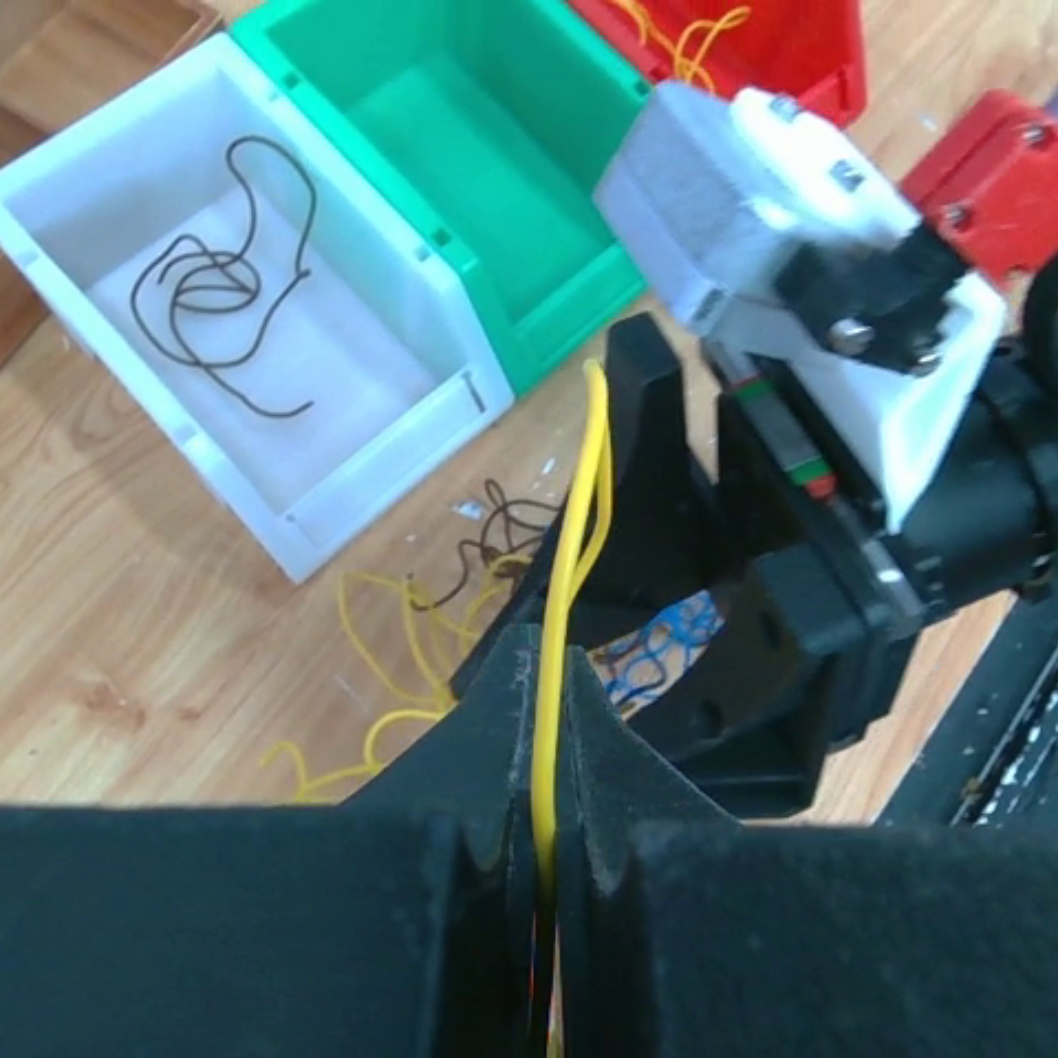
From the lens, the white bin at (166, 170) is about 15.7 inches away.
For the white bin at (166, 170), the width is 4.7 inches.
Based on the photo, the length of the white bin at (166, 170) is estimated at 7.3 inches.
